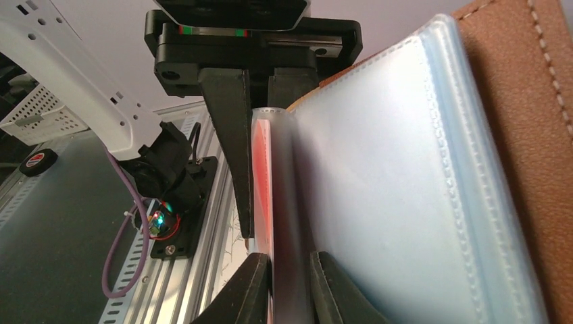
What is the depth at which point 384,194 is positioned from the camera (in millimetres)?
82

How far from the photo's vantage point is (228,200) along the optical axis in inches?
18.85

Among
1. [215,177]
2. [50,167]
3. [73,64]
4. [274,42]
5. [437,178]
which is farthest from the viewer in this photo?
[50,167]

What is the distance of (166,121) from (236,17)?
648 mm

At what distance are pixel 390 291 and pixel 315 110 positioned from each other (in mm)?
61

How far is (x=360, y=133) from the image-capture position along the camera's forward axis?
0.291 ft

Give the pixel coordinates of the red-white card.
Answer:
(260, 175)

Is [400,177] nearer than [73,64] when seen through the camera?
Yes

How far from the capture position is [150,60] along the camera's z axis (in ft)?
2.100

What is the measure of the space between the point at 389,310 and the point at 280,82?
0.095 m

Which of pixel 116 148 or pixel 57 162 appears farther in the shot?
pixel 57 162

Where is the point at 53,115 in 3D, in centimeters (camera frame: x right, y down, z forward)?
(-60.5, -12.6, 73.9)

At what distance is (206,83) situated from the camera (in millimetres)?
122

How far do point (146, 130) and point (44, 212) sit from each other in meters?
0.399

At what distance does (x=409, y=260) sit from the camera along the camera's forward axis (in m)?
0.077

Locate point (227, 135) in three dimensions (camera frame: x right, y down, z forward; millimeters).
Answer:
(-26, -13, 127)

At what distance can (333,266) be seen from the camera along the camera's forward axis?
0.257 ft

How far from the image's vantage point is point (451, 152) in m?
0.070
